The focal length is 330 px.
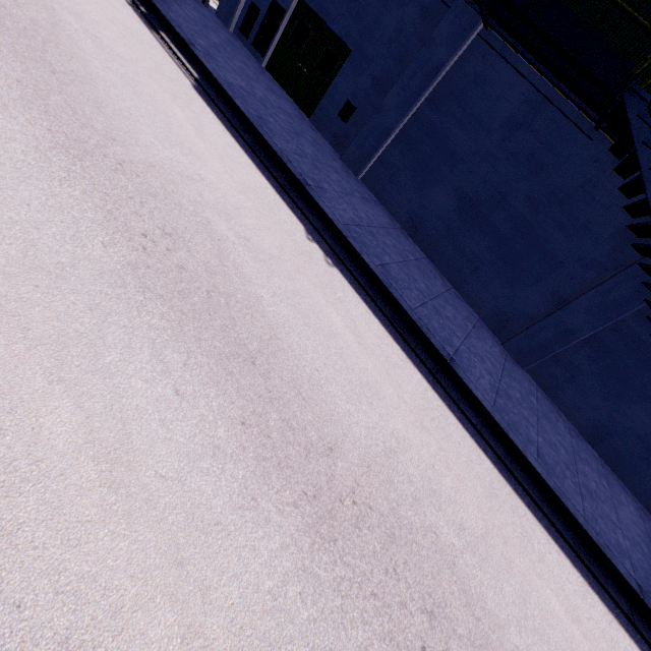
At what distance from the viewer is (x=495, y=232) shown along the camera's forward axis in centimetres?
935

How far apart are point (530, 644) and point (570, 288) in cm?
802

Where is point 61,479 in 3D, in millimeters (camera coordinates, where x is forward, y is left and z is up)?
(2076, 1684, -983)

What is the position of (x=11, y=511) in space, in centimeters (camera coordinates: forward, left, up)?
(186, 180, -106)

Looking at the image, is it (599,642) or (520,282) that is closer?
(599,642)

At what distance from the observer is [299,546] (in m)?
2.76

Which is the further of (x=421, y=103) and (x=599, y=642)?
(x=421, y=103)

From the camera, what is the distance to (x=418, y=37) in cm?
932

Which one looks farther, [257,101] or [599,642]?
[257,101]

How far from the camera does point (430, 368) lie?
20.5 ft

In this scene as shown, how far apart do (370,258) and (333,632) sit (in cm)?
606

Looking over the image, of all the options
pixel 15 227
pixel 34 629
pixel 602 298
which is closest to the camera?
pixel 34 629

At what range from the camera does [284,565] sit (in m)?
2.60

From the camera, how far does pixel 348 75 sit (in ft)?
34.7

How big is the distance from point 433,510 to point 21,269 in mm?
4943

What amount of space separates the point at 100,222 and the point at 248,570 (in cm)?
362

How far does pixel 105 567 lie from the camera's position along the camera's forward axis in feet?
6.45

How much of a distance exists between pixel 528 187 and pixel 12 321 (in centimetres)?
1067

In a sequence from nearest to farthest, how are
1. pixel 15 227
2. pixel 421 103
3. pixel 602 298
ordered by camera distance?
pixel 15 227 < pixel 602 298 < pixel 421 103

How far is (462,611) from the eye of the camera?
3404 millimetres

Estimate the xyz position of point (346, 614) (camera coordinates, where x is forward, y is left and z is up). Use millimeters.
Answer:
(2666, -171, -2370)

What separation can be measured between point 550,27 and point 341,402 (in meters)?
7.37

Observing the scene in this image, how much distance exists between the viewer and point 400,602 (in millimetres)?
3027
